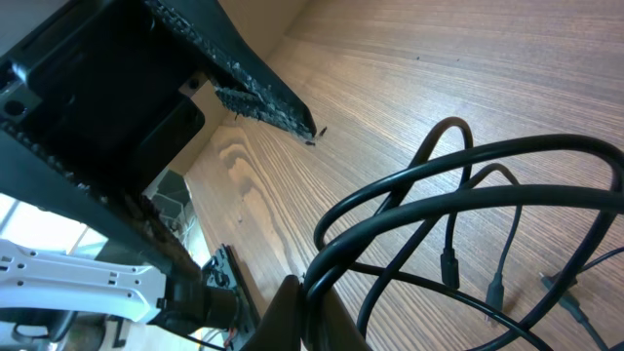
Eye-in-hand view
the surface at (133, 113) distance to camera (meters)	0.138
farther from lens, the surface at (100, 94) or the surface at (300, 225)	surface at (300, 225)
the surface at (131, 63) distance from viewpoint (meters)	0.127
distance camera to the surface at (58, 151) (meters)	0.124
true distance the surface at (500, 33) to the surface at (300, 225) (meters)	0.413
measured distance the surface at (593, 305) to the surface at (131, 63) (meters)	0.380
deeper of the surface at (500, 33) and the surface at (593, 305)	surface at (500, 33)
